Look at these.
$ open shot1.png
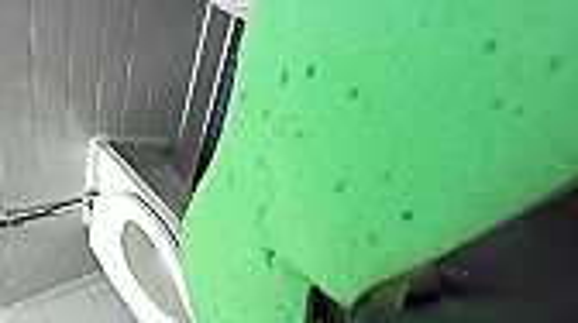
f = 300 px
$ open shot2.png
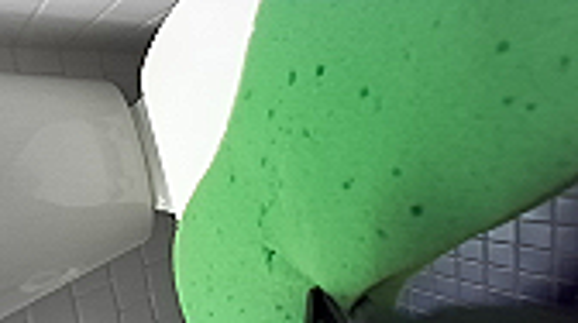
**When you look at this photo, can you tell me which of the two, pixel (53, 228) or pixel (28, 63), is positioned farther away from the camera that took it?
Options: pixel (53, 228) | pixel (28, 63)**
pixel (28, 63)

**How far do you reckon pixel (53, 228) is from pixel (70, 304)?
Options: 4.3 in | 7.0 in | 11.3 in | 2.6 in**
11.3 in

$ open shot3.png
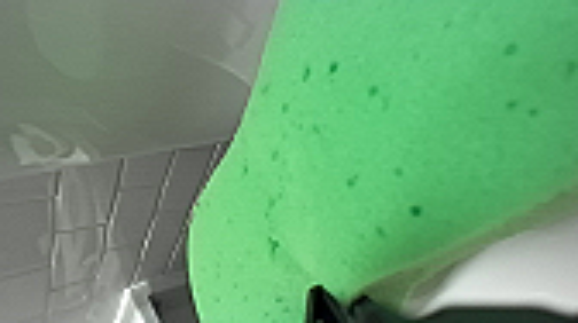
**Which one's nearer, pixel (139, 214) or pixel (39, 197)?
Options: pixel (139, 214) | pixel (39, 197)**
pixel (39, 197)

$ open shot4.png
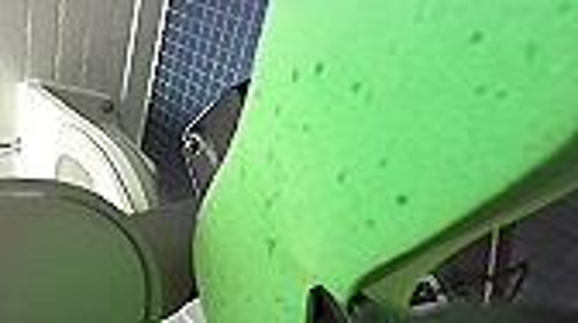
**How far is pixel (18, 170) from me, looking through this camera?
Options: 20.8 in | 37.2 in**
37.2 in

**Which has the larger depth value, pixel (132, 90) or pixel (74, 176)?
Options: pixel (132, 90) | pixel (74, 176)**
pixel (132, 90)

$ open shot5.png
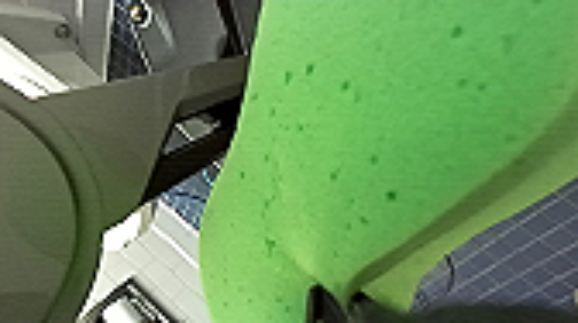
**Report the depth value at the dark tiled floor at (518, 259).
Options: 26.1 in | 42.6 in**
26.1 in

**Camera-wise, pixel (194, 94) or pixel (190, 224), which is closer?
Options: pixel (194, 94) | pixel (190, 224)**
pixel (194, 94)

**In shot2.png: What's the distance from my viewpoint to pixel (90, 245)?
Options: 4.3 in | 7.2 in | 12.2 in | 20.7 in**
20.7 in

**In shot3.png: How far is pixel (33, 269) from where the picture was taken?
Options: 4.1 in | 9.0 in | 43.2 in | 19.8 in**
19.8 in

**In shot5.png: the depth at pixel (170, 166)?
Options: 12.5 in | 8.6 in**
8.6 in

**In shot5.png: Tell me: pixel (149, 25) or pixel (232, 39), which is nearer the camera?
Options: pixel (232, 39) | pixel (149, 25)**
pixel (232, 39)

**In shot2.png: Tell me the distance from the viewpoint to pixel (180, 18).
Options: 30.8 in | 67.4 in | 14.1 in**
14.1 in

